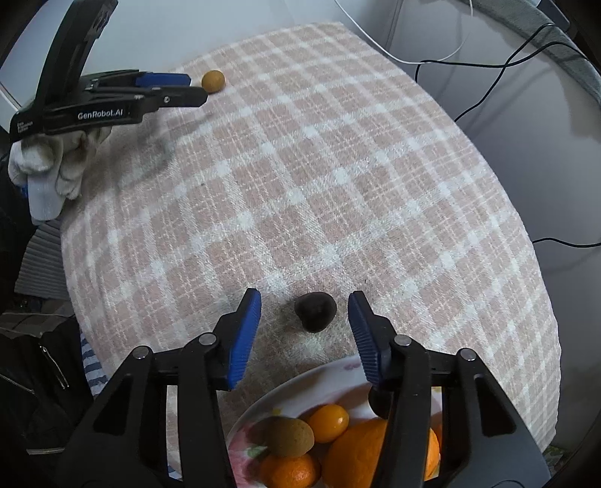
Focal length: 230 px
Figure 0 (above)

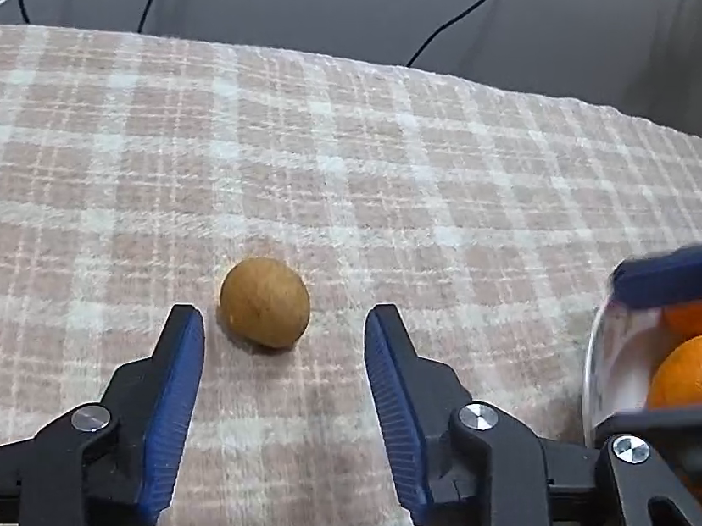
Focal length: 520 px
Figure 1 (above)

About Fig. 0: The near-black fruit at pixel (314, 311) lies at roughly 128 millimetres from the camera.
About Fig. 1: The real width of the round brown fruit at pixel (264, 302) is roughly 30 millimetres.
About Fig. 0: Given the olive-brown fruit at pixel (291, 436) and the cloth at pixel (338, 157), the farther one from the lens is the cloth.
